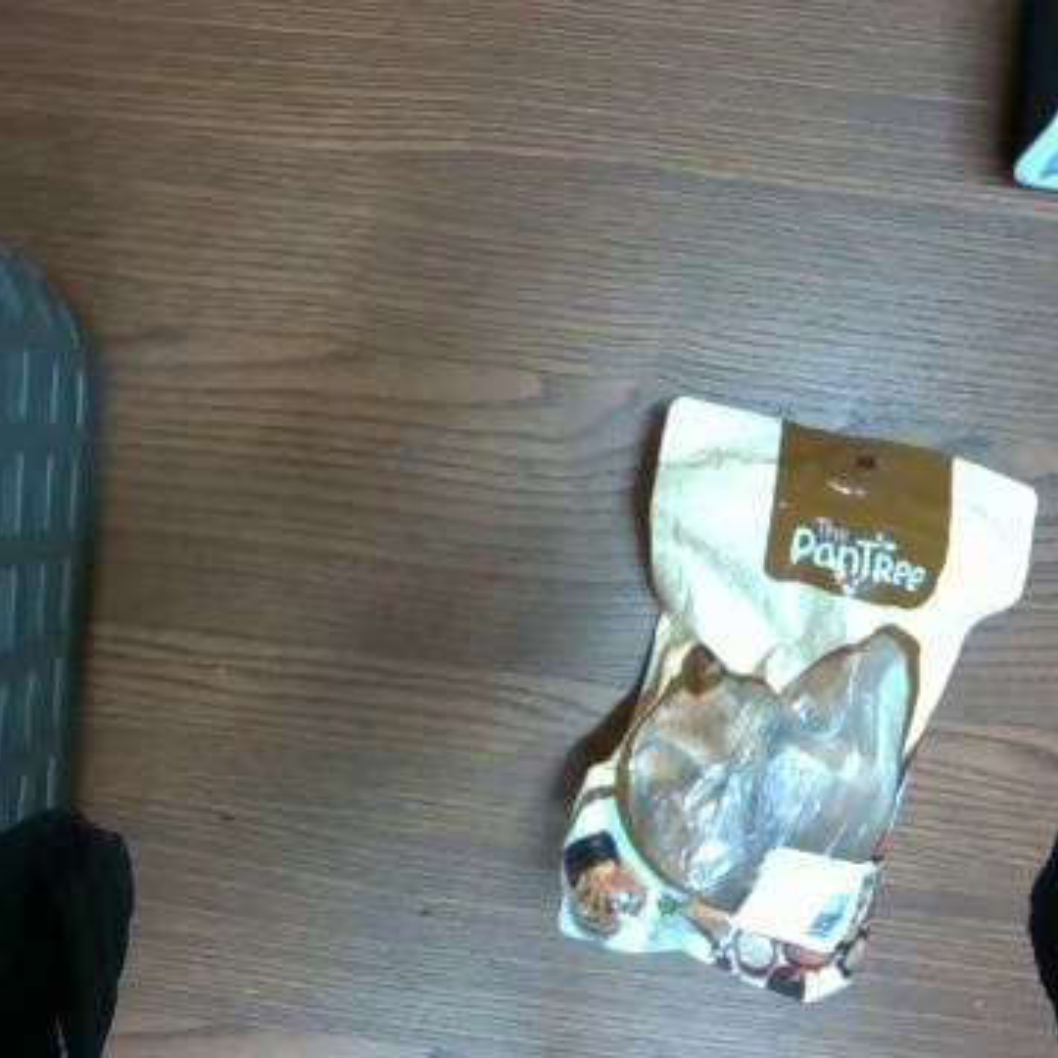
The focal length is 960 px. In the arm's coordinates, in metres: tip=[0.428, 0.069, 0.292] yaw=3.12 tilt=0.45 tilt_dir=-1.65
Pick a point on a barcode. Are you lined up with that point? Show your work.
Barcode: pixel (830, 921)
Going straight down, the gripper lands at: (544, 606)
Gap right in the picture ≈ 0.114 m
Gap up in the picture ≈ -0.121 m
Picture right, in the arm's axes = (cos(yaw), sin(yaw)) = (cos(3.12), sin(3.12)) = (-1.000, 0.022)
Picture up, in the arm's axes = (-sin(yaw), cos(yaw)) = (-0.022, -1.000)
Move = gap right * picture right + gap up * picture up = 0.114 * (-1.000, 0.022) + (-0.121) * (-0.022, -1.000) = (-0.111, 0.124) m
Goal = tip + move = (0.428, 0.069) + (-0.111, 0.124) = (0.317, 0.193) m
Distance to move = sqrt((-0.111)^2 + 0.124^2) = 0.166 m
Lined up (within 0.02 m)? 0.166 >= 0.02, so no
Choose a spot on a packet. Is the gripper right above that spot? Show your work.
Packet: pixel (836, 542)
Going straight down, the gripper lands at: (544, 606)
Gap right in the picture ≈ 0.106 m
Gap up in the picture ≈ 0.028 m
Picture right, in the arm's axes = (cos(yaw), sin(yaw)) = (cos(3.12), sin(3.12)) = (-1.000, 0.022)
Picture up, in the arm's axes = (-sin(yaw), cos(yaw)) = (-0.022, -1.000)
Move = gap right * picture right + gap up * picture up = 0.106 * (-1.000, 0.022) + 0.028 * (-0.022, -1.000) = (-0.107, -0.026) m
Goal = tip + move = (0.428, 0.069) + (-0.107, -0.026) = (0.321, 0.043) m
Distance to move = sqrt((-0.107)^2 + (-0.026)^2) = 0.110 m
Lined up (within 0.02 m)? 0.110 >= 0.02, so no
